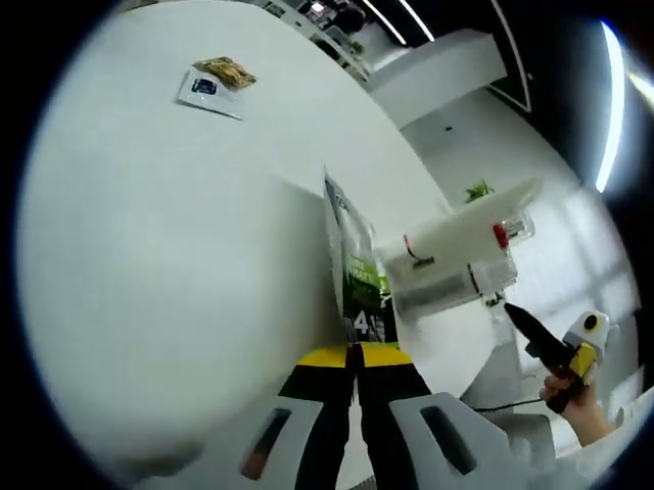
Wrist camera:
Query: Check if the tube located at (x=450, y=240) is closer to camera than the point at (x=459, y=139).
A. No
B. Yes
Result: B.
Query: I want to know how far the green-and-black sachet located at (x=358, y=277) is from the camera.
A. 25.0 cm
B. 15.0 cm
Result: B.
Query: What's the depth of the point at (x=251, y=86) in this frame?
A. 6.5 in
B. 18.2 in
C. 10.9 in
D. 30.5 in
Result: A.
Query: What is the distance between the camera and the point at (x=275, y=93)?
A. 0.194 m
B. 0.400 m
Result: A.
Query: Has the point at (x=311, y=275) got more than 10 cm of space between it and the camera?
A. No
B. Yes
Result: B.
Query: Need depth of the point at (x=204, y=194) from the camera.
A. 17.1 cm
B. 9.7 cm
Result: B.
